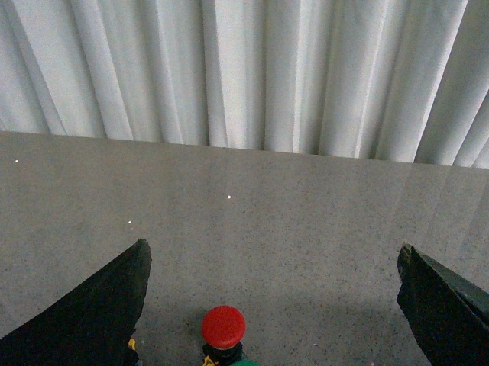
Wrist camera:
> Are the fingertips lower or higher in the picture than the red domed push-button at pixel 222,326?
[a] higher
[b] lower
a
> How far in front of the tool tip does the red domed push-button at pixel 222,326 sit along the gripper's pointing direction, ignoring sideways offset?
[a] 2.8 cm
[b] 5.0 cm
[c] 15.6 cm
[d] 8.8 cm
d
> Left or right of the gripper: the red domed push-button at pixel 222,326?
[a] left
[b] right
a
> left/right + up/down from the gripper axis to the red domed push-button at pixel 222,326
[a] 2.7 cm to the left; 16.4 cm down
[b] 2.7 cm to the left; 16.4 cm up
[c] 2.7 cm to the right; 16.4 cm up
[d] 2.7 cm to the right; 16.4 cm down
a
